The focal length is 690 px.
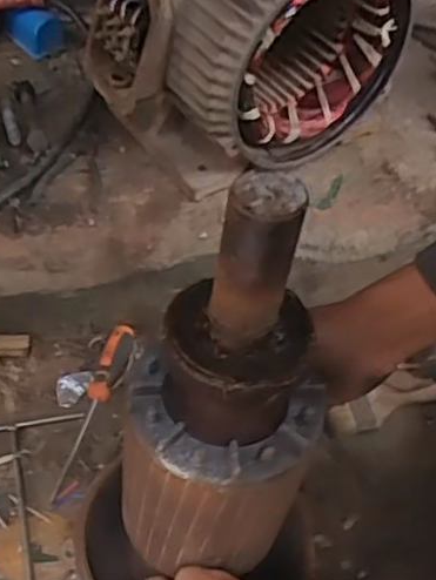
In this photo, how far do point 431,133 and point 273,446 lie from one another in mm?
663

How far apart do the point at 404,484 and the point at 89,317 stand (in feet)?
1.42

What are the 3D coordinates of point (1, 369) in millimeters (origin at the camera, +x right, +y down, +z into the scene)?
(-282, 103, 863)

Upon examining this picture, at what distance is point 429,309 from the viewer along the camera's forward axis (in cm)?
49.7

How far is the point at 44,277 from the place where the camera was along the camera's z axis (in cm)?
83.8

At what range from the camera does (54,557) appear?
0.69m

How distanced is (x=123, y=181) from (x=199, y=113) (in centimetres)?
14.8

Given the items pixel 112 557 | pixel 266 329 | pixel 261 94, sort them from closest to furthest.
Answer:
pixel 266 329
pixel 112 557
pixel 261 94

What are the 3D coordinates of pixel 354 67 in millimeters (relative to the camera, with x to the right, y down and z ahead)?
(149, -248, 881)

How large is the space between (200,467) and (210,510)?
41 millimetres

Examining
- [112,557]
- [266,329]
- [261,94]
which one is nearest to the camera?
[266,329]

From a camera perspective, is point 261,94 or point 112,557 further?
point 261,94

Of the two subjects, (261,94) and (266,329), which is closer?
(266,329)

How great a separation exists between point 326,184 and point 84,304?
1.111 feet

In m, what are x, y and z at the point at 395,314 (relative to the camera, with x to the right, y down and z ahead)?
(0.119, 0.020, 0.503)

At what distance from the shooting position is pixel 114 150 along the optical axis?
93.0 centimetres

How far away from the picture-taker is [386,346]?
52.1 cm

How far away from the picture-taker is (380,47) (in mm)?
859

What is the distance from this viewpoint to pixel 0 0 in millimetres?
1073

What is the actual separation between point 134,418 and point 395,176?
59.4cm

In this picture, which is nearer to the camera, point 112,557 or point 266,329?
point 266,329

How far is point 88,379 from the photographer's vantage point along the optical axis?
864mm

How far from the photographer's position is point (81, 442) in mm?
796
